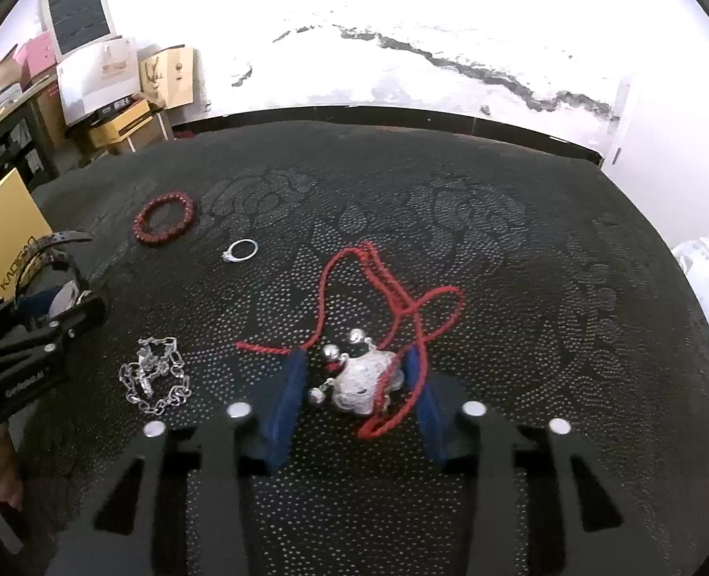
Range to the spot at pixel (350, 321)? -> approximately 141 millimetres
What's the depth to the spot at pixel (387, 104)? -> approximately 1210 millimetres
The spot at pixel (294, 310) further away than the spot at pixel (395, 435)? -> yes
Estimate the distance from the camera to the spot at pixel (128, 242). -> approximately 185 millimetres
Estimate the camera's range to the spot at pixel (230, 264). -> approximately 165 millimetres
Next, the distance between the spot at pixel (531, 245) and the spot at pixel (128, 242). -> approximately 304 millimetres
